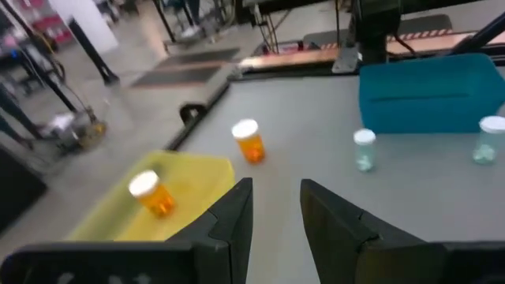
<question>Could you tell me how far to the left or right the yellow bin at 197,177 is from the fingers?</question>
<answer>Left 12 centimetres.</answer>
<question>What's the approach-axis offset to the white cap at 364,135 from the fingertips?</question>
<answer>About 24 centimetres.</answer>
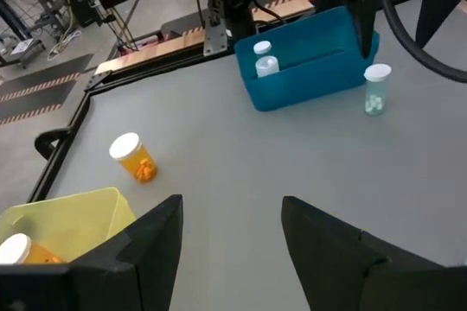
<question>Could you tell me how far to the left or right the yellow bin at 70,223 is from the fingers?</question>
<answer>Left 21 centimetres.</answer>
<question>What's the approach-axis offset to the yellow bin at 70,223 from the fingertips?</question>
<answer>About 25 centimetres.</answer>
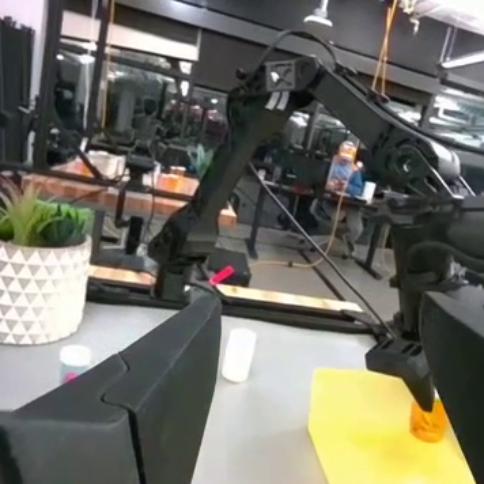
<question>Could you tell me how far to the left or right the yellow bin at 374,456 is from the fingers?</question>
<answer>Right 8 centimetres.</answer>
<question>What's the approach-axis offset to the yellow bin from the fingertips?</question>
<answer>About 26 centimetres.</answer>
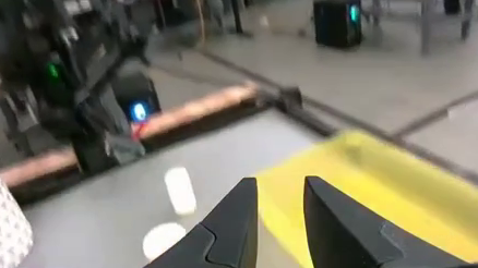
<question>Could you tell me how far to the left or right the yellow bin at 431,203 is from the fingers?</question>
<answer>Right 21 centimetres.</answer>
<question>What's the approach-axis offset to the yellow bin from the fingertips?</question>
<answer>About 28 centimetres.</answer>
